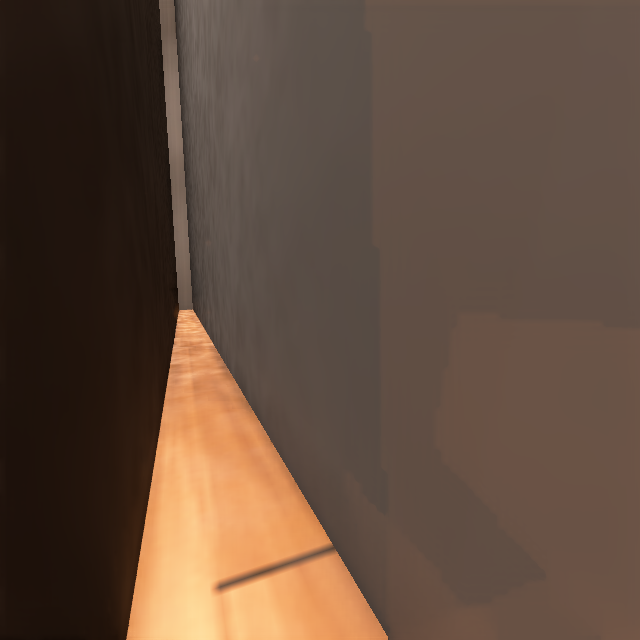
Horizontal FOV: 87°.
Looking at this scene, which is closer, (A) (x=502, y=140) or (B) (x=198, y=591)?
(A) (x=502, y=140)

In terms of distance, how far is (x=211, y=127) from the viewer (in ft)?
1.677

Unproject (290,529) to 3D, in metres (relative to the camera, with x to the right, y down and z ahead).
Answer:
(-0.014, 0.100, 0.161)

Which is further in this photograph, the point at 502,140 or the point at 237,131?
the point at 237,131

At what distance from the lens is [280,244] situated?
0.201m

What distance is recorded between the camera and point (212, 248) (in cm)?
61.3

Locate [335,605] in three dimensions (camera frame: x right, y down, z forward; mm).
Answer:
(6, 104, 122)

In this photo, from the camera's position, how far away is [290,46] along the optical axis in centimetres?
16.4

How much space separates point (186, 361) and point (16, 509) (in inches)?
21.06

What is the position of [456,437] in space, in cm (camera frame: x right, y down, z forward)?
(3.1, 2.7, 7.7)

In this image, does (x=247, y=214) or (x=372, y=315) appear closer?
(x=372, y=315)

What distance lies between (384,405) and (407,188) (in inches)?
2.49

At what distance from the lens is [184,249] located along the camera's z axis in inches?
80.32

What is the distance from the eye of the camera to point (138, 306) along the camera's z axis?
0.196 metres

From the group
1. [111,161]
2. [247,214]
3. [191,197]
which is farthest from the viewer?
[191,197]

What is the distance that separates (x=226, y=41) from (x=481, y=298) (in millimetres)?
406

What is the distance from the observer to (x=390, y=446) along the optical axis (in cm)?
10.3

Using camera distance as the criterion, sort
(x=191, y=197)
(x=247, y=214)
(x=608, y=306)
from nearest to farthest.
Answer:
(x=608, y=306) → (x=247, y=214) → (x=191, y=197)

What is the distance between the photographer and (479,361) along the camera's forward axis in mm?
70

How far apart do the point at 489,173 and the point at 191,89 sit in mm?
1107

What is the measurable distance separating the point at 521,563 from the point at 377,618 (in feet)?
0.265

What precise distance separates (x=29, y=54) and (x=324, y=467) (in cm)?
16.0

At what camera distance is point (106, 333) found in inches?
4.38
